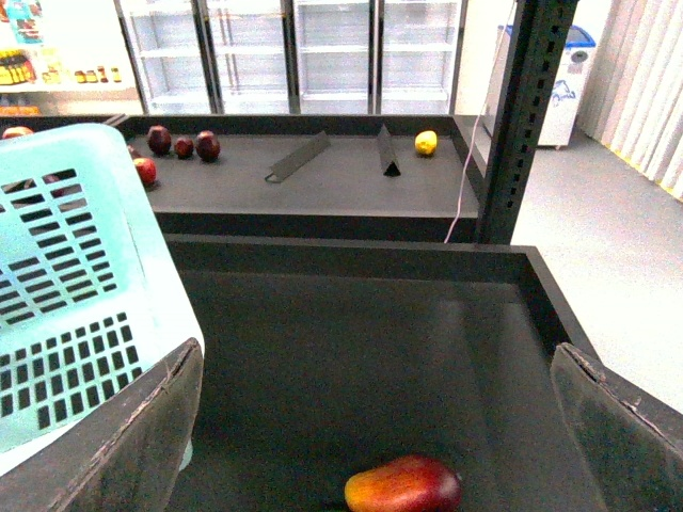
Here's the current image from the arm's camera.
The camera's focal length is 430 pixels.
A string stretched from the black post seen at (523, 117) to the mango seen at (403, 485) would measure 547 millimetres.
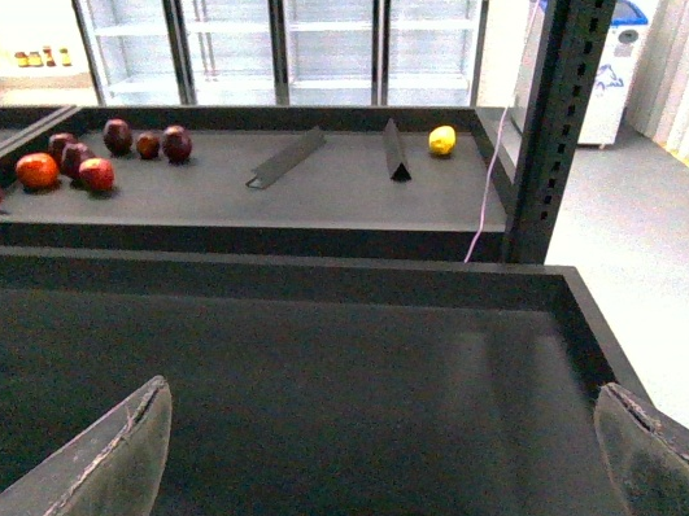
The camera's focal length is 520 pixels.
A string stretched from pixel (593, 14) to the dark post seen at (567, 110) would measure 110 millimetres.
